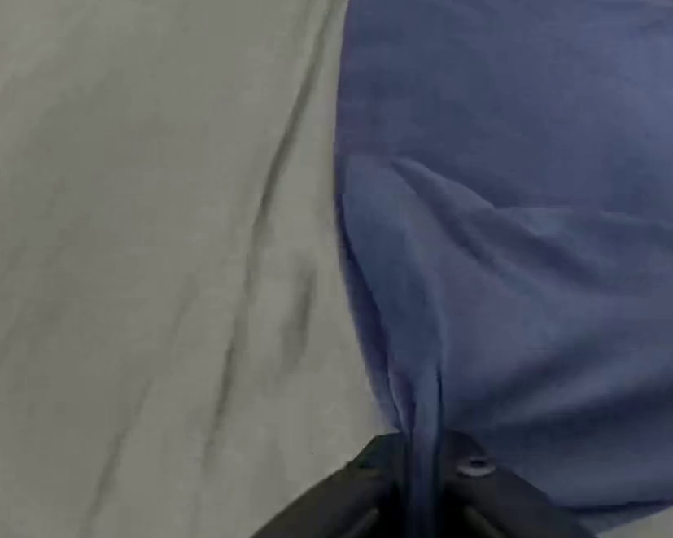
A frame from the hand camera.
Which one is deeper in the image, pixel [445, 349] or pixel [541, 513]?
Pixel [445, 349] sits farther back.
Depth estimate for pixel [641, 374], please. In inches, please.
Roughly 6.0 inches.
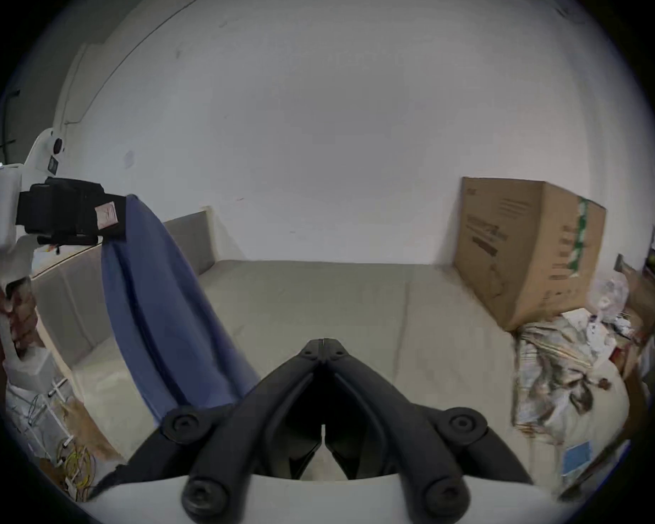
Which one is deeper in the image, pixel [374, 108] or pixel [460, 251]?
Pixel [460, 251] sits farther back.
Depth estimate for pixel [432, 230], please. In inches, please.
Roughly 40.6 inches.
